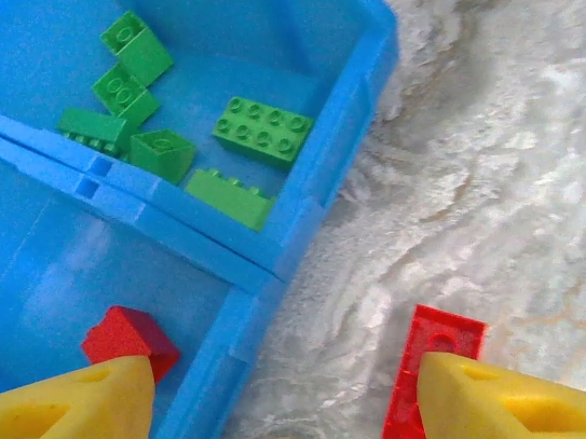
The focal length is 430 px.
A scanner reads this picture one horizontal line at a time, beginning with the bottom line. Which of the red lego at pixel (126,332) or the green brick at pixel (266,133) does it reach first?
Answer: The red lego
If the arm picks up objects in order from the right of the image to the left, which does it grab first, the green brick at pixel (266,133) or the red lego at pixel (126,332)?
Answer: The green brick
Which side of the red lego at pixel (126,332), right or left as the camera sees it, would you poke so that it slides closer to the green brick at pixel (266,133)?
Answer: Left
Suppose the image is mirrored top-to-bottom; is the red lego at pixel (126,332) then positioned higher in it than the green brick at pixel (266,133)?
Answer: Yes
